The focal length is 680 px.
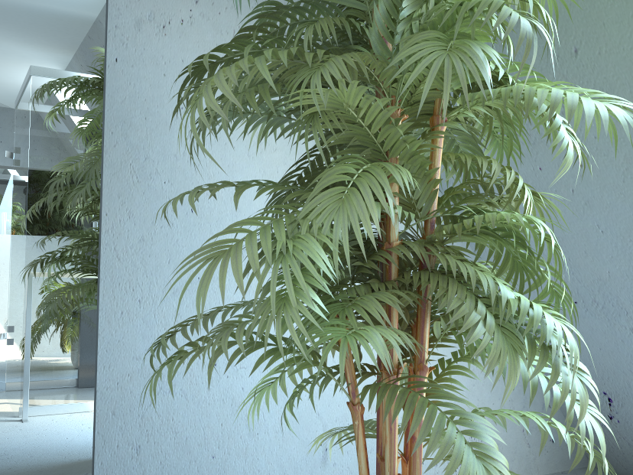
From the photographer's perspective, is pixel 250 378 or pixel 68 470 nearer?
pixel 68 470

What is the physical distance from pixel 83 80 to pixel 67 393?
96 cm

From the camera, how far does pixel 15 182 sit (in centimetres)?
202

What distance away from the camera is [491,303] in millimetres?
1162

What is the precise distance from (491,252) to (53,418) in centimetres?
141

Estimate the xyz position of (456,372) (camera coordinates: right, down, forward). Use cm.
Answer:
(29, 28, 138)

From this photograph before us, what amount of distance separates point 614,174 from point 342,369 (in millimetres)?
1403

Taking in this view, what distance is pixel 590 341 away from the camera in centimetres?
261

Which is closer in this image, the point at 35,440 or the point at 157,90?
the point at 35,440

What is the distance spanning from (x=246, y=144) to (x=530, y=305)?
1422 millimetres

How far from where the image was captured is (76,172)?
2.11m

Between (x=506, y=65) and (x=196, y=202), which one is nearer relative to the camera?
(x=506, y=65)

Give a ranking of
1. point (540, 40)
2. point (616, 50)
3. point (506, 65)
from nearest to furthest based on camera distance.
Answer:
point (506, 65), point (616, 50), point (540, 40)

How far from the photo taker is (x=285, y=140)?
2436mm

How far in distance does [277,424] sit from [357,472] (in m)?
0.39

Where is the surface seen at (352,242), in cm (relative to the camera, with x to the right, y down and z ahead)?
(7, 1, 129)

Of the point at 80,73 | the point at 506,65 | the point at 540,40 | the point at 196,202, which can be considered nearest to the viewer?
the point at 506,65

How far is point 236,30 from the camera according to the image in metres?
2.36

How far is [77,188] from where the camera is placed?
82.9 inches

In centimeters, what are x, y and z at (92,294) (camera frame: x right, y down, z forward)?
(-69, 18, 211)

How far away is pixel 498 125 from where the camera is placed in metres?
1.57

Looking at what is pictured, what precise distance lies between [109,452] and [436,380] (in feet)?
3.92

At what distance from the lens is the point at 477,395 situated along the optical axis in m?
2.82
